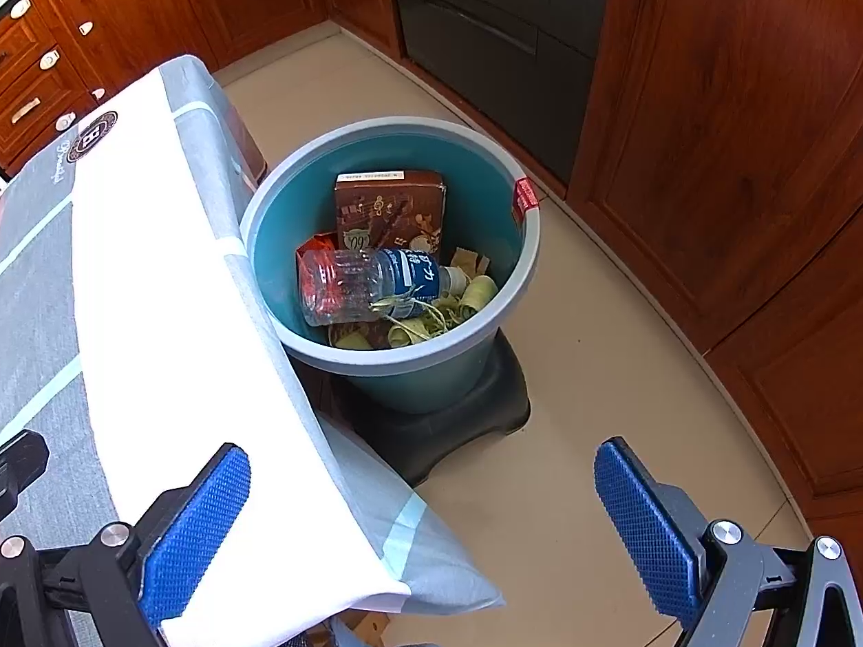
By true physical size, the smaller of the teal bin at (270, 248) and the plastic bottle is the plastic bottle.
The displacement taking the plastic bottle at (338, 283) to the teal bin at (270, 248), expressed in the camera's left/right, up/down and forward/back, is 5.7 cm left, 2.9 cm up and 2.7 cm back.
